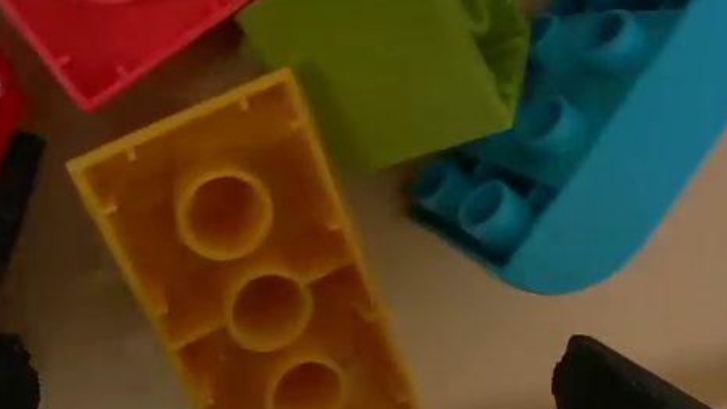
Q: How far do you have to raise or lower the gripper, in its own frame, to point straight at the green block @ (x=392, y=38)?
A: Up 5.0 cm
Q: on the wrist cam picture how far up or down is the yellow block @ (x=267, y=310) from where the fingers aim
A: Up 1.1 cm
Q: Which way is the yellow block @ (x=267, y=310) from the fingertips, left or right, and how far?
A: Left 0.4 cm
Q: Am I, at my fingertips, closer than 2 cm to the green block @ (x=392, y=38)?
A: Nope
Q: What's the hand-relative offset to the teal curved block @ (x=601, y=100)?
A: Right 4.6 cm, up 4.0 cm, forward 1.4 cm
